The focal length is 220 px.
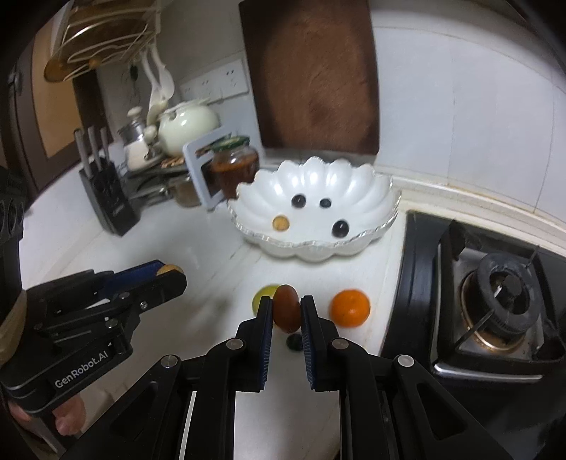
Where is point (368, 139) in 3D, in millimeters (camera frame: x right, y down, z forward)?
(153, -192, 351)

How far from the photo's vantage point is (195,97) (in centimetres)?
48.5

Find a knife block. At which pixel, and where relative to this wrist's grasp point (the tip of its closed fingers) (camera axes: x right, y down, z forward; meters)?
(106,191), offset (-0.472, -0.172, 0.288)

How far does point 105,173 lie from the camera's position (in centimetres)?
38.9

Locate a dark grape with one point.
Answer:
(294, 342)

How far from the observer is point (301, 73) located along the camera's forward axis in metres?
0.32

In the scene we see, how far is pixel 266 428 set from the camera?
15.3 centimetres

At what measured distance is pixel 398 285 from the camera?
0.26 metres

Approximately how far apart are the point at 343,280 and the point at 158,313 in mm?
276

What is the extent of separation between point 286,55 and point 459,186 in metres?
0.43

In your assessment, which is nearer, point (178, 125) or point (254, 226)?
point (254, 226)

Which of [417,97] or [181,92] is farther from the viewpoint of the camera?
[181,92]

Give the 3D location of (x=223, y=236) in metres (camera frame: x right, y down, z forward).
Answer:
(-0.118, -0.013, 0.402)

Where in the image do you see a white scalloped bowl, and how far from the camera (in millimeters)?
[371,191], 381 millimeters

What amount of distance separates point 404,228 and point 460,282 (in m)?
0.14

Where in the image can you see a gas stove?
(495, 301)

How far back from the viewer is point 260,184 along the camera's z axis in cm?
42.4

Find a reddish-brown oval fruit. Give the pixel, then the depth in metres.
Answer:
[287,313], 0.115 metres

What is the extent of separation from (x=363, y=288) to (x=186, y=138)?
0.47 metres

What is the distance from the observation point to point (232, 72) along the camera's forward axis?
1.296 ft

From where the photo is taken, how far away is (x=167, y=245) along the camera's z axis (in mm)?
415

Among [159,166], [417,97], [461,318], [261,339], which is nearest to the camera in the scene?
[261,339]

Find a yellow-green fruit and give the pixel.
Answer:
[264,295]
